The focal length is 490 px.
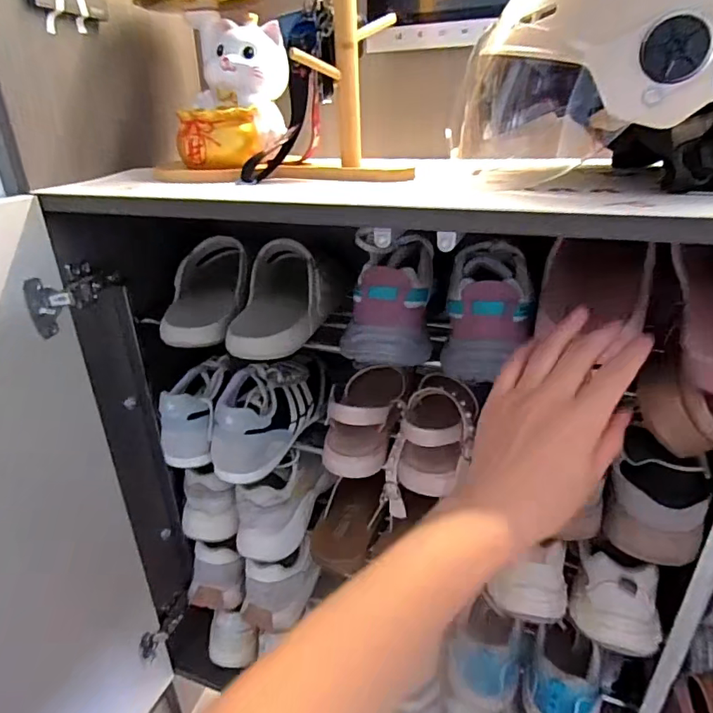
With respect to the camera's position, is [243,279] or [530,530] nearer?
[530,530]

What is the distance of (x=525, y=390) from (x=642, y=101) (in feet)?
0.647

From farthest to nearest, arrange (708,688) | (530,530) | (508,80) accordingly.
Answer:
(708,688) → (508,80) → (530,530)

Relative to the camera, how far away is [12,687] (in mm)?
585

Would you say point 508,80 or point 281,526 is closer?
point 508,80

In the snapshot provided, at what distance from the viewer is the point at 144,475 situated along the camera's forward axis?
25.98 inches

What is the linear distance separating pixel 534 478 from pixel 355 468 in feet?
0.983

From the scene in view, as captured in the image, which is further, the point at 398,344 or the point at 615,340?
the point at 398,344

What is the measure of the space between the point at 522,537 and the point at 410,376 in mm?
370

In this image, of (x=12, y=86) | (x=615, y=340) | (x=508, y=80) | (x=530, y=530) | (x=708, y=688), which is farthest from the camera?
(x=708, y=688)

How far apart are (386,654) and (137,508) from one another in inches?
19.57

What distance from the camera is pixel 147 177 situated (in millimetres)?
491

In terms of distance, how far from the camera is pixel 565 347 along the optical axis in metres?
0.334

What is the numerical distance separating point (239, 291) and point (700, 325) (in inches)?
17.83

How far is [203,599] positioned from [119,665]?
5.25 inches

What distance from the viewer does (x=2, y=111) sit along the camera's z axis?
0.418 metres

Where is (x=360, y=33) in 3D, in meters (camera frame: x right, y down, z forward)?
(0.004, -0.288, 0.428)

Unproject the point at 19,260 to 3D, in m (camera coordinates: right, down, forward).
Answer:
(-0.315, -0.090, 0.445)

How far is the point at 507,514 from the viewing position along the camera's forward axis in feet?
0.983

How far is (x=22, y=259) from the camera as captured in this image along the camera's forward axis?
44.7 centimetres

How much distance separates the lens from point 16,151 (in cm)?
43.0

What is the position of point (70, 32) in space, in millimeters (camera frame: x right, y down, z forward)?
(-278, -315, 456)

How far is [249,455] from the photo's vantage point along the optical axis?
0.543 m
